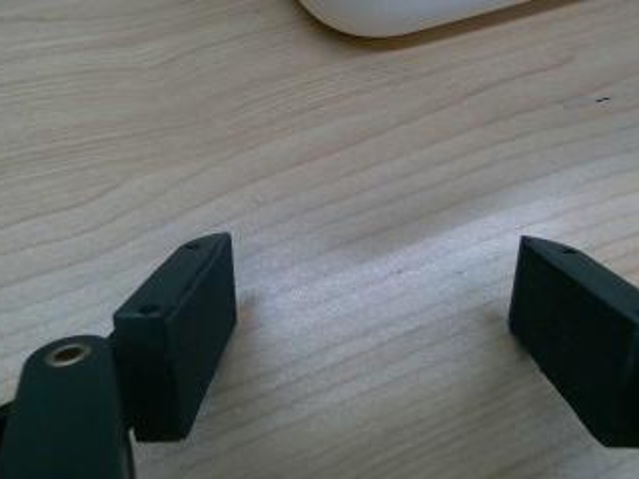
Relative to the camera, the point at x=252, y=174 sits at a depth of 12.9 centimeters.
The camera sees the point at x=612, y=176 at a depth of 12.6 centimeters.
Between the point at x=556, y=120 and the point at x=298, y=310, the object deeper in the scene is the point at x=556, y=120.
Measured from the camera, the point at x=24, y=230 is 12.1 centimeters away.
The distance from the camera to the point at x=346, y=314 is 10.8 centimeters.
